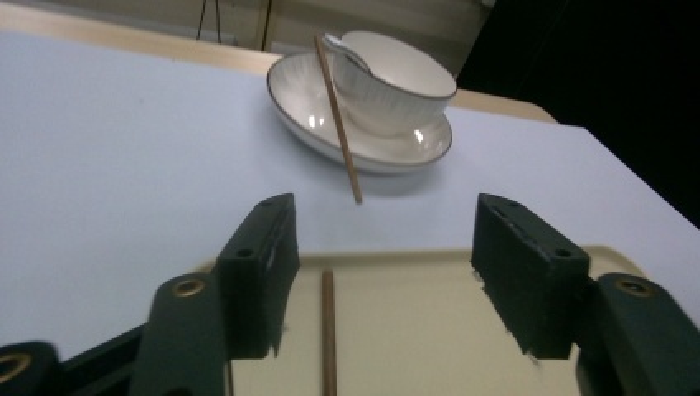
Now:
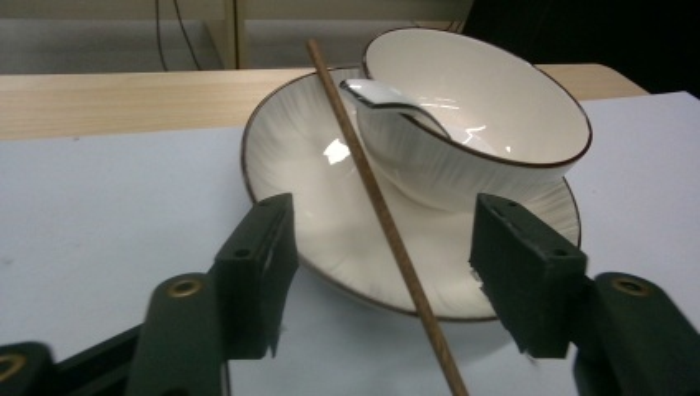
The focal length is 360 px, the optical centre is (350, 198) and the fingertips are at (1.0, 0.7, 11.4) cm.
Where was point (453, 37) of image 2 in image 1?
[392, 41]
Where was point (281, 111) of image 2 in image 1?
[292, 68]
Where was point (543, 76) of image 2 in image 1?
[447, 75]
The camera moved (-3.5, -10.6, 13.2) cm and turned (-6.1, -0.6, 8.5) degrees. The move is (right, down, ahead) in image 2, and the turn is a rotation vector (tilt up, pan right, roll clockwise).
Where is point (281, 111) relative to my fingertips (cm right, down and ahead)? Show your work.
Same point in image 1: (292, 68)
Lens distortion: small
Corrected for the turn = (292, 68) rotated by (6.1, 0.6, -8.5) degrees = (271, 34)
Parallax in y = 34 - 111 = -77 px
Pixels from centre = 34 - 198 = -164 px
Depth = (focal length * move down - pixels from centre * move ahead) / parallax = (360 * (-10.6) - (-164) * 13.2) / (-77) = (-3816 - (-2164.8)) / (-77) = -1651.2 / (-77) = 21.4 cm
Right of the camera = (x - centre x) * depth / focal length = (281 - 350) * 21.4 / 360 = -4.1 cm
Down from the camera = (y - centre y) * depth / focal length = (111 - 198) * 21.4 / 360 = -5.2 cm
Offset = (right, down, depth) - fingertips = (-4.1, -5.2, 21.4) - (1.0, 0.7, 11.4) = (-5.1, -5.9, 10.0) cm
If I closed now, would that point be between the fingertips? no
